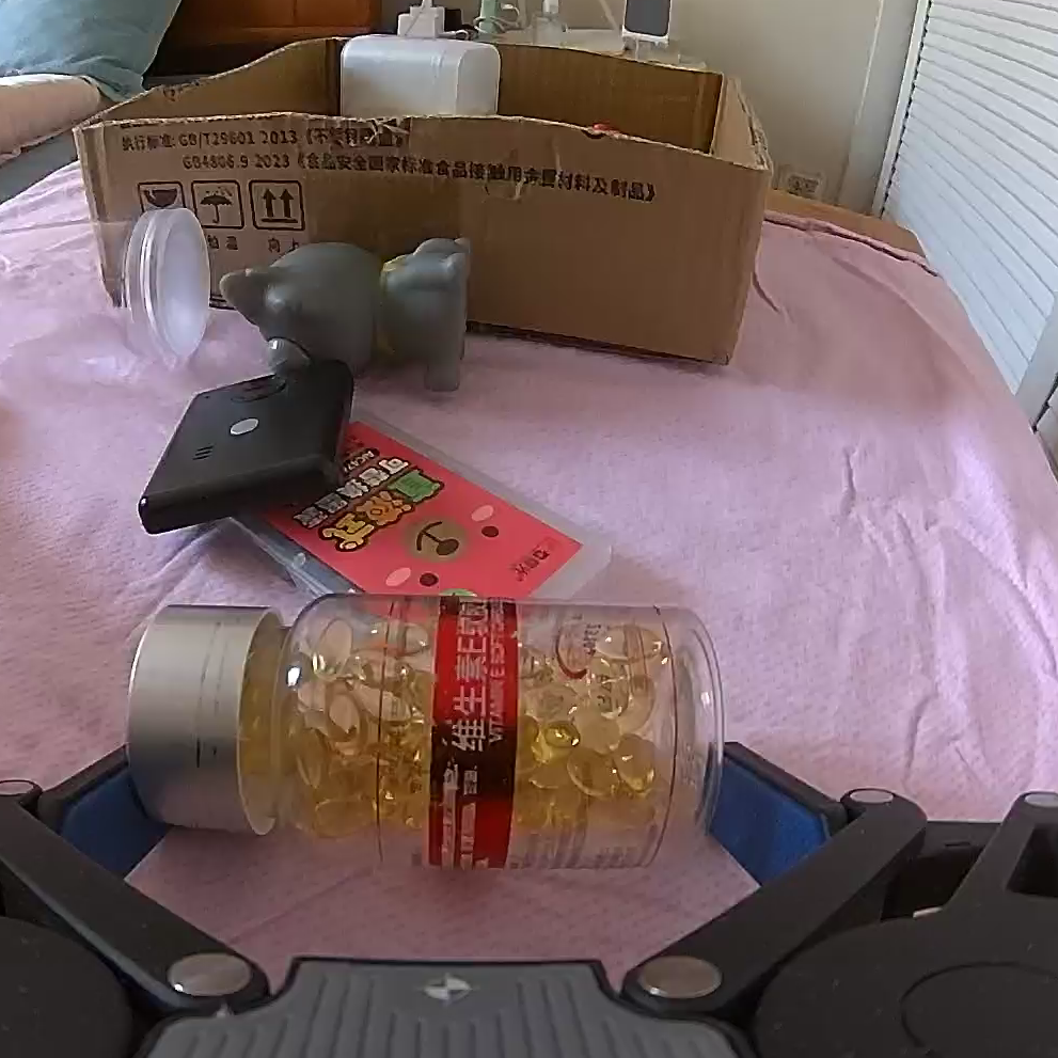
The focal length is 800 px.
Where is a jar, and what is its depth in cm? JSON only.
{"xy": [446, 731], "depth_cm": 10.6}
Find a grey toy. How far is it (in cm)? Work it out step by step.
Pixel: (327, 298)
Endpoints: (229, 303), (465, 316)
Size in pixels = √((465 - 229)² + (316 - 303)²) = 236 px
Real size ≈ 7.1 cm
Depth = focal length × real size / size in pixels = 800 × 7.1 / 236 = 24.1 cm
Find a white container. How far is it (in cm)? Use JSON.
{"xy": [393, 76], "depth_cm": 37.6}
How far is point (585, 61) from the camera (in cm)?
39.3
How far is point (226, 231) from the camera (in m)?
0.265
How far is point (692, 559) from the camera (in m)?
0.197
